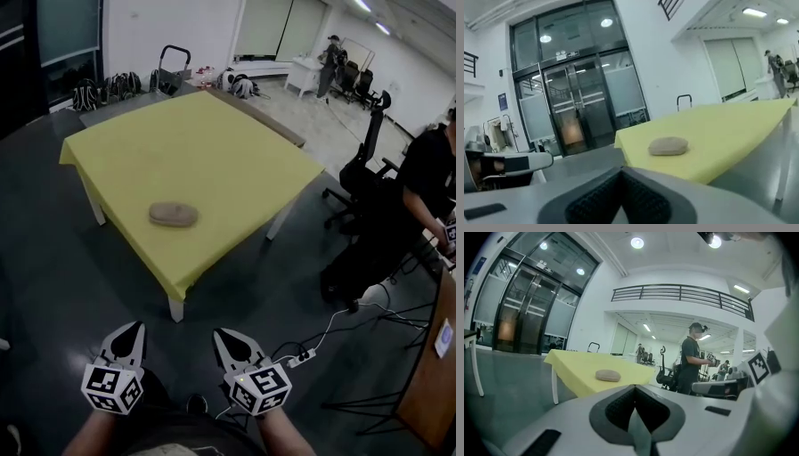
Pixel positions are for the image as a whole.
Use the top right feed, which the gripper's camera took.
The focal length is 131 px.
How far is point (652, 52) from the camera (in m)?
3.377
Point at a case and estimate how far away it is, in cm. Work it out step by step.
Pixel: (667, 145)
Edges: (649, 146), (688, 146)
Apparent size = 688 − 649 = 39 px
True size ≈ 15.2 cm
Distance from the camera = focal length × true size / apparent size = 131 × 15.2 / 39 = 51.1 cm
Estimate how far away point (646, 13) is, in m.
3.385
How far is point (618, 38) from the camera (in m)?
3.650
